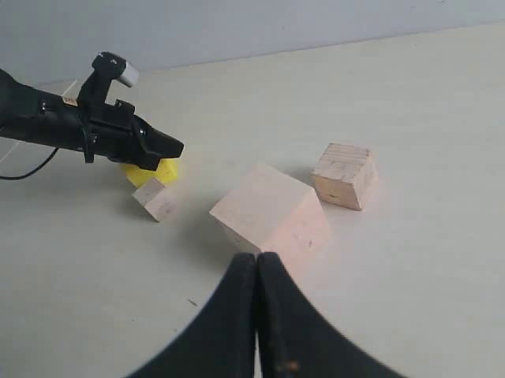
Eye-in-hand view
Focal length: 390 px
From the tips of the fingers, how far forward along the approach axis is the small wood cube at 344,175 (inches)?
11
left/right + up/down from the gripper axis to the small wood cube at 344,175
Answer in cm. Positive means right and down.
[+10, +7]
